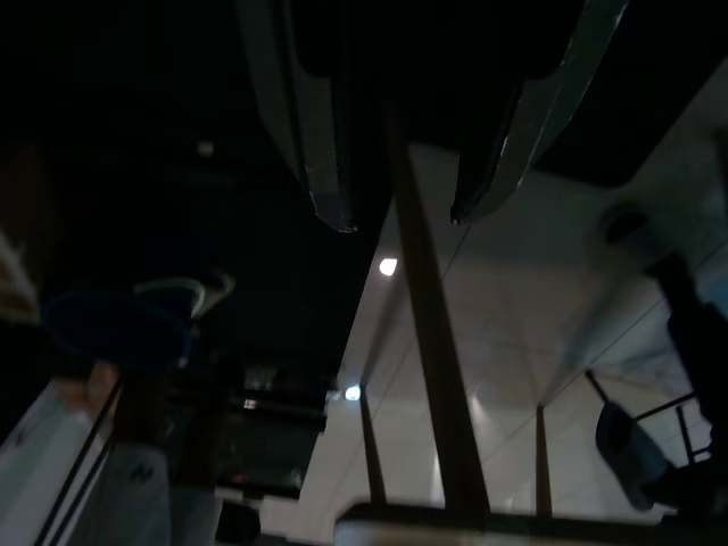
- What distance separates point (436,524) from point (698,223)? Measure in mm. Just the number.
= 972
- What's the length of the vector from point (407,251) to point (386,327)? Measure in mm. Just the number.
= 694
- Between point (122,393) and point (386,327), what's closest to the camera?
= point (122,393)
- which is nearer, point (31,267) or point (405,223)
= point (405,223)
- Depth reading at point (407,251)? Measure in mm. Just the number.
= 592
